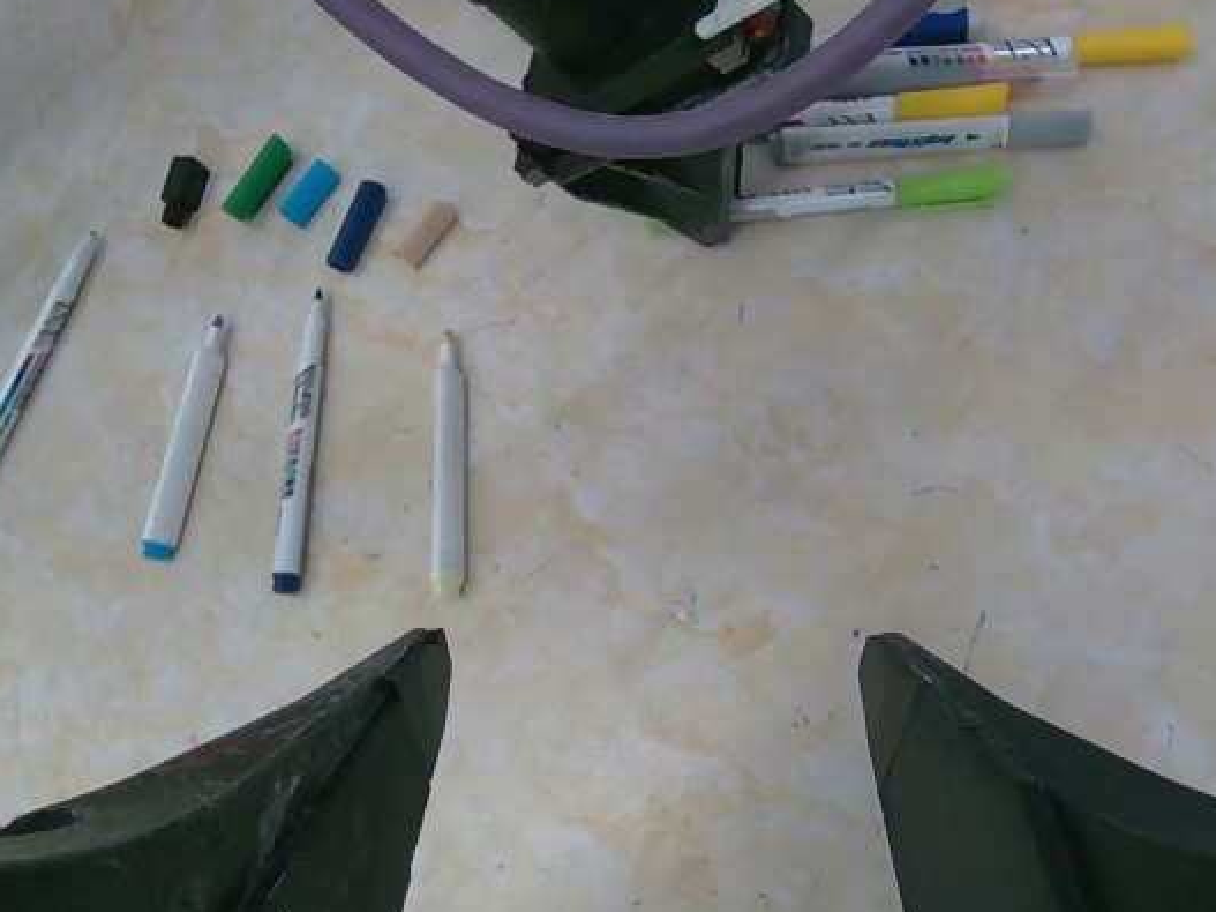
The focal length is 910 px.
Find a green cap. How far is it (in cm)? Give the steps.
Location: (965, 188)
Edge pixels: (895, 192), (1006, 184)
Size in pixels = sqrt((1006 - 895)**2 + (192 - 184)**2) = 111 px
Actual size ~ 4.1 cm
Distance from the camera = focal length * actual size / size in pixels = 910 * 4.1 / 111 = 33.6 cm
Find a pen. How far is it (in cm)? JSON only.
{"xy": [308, 368], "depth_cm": 38.0}
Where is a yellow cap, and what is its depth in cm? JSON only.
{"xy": [1159, 42], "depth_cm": 34.1}
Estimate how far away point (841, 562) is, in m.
0.323
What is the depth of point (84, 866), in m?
0.057
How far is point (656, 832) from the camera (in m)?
0.311
